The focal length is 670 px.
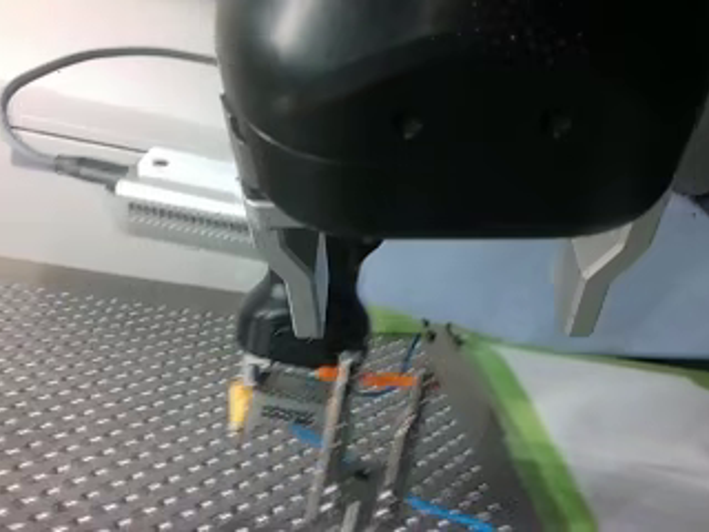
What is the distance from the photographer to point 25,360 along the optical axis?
1.601ft

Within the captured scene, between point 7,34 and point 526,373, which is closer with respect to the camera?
point 526,373

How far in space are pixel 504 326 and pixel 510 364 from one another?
0.365ft

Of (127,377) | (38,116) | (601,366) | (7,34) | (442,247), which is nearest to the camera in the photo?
(127,377)

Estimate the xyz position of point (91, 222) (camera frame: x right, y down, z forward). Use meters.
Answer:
(-0.419, -0.069, 1.112)

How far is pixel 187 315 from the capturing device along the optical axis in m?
0.610

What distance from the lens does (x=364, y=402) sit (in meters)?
0.528

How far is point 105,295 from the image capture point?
24.14 inches

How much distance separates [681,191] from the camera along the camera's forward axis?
1.155 metres

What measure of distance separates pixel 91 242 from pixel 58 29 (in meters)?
0.411

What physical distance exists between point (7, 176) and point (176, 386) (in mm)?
733

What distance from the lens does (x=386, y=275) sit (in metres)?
0.833

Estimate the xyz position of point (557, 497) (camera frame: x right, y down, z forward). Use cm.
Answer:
(14.0, 16.0, 45.4)

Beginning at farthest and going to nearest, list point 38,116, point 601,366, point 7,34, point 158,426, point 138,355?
point 7,34 > point 38,116 > point 601,366 > point 138,355 > point 158,426

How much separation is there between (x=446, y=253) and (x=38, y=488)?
24.45 inches

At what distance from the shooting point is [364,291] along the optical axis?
79.0 cm

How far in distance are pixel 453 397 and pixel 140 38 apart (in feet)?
3.268

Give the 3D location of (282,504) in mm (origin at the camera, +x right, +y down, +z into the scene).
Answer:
(-42, 139, 393)

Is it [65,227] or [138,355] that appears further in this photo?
[65,227]

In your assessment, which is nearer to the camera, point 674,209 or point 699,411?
point 699,411

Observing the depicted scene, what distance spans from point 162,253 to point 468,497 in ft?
2.724

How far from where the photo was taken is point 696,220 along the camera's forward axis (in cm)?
107.2

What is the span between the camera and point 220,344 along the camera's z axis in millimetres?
571
